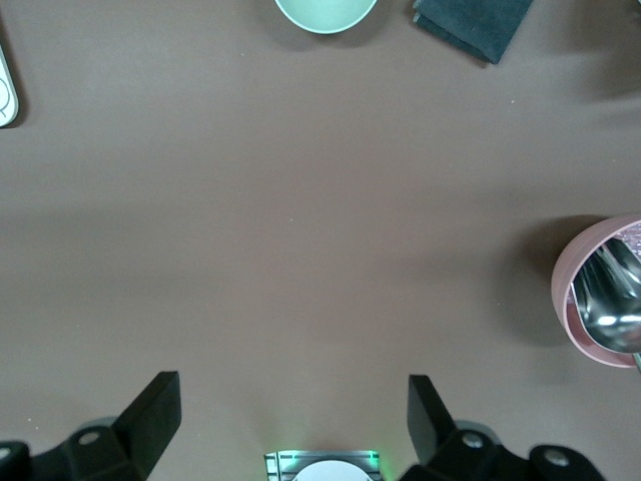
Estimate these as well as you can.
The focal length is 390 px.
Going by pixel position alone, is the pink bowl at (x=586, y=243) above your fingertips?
yes

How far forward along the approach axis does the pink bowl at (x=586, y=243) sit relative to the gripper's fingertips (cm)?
30.2 centimetres

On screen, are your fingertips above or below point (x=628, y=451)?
above

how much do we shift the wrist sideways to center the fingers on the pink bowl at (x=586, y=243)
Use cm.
33.2 centimetres right

